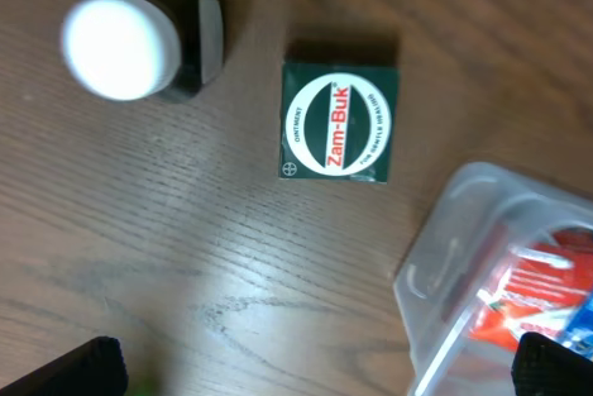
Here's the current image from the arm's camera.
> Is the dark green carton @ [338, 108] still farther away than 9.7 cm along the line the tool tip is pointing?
Yes
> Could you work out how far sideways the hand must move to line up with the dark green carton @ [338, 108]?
15 mm to the right, more or less.
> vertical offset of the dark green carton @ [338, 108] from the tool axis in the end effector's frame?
It's 26 mm up.
